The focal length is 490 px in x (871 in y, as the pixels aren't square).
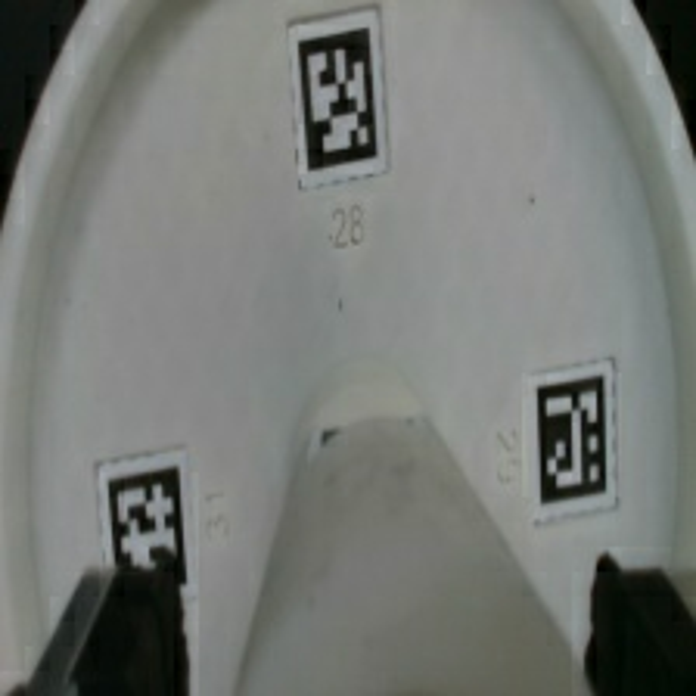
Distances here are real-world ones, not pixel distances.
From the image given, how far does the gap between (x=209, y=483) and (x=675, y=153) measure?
13.9 cm

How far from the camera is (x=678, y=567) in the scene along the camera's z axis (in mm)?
147

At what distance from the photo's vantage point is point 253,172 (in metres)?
0.14

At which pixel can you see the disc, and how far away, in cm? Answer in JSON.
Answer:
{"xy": [343, 312], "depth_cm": 14.1}

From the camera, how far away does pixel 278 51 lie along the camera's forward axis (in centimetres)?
13.5

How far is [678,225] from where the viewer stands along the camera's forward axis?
137mm

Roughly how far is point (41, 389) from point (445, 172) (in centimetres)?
11.6

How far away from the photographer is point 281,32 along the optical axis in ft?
0.44

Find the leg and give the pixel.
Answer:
(405,560)

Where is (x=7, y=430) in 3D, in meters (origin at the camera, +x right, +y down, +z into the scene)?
(-0.091, 0.013, 0.130)

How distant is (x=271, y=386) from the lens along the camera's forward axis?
141 mm

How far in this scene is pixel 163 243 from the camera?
0.14 meters

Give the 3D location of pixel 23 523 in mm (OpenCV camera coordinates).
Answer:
(-90, 28, 134)

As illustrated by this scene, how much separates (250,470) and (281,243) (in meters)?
0.04

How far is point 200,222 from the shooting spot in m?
0.14

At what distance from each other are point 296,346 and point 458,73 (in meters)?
0.06
